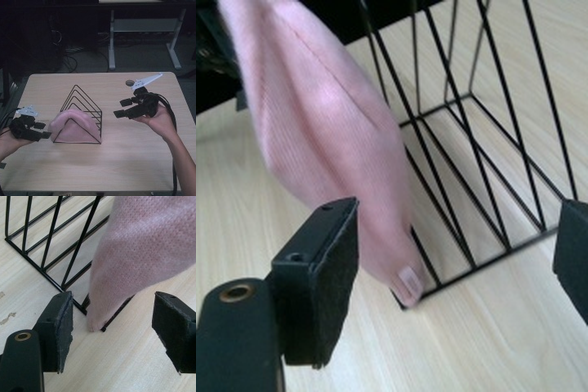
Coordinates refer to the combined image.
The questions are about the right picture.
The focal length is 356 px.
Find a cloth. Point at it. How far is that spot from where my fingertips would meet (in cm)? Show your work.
Where the fingertips would meet: at (450, 216), depth ≈ 11.2 cm
Cloth: at (314, 123), depth ≈ 17.7 cm
Ahead = object depth − fingertip depth = 17.7 − 11.2 = 6.5 cm
Right of the fingertips ≈ -6.3 cm
Down from the fingertips ≈ -4.3 cm
Distance = √(ahead² + right² + down²) = √(6.5² + (-6.3)² + (-4.3)²) = 10.0 cm
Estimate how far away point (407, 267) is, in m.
0.243
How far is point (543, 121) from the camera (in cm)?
35.2
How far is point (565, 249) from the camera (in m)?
0.097
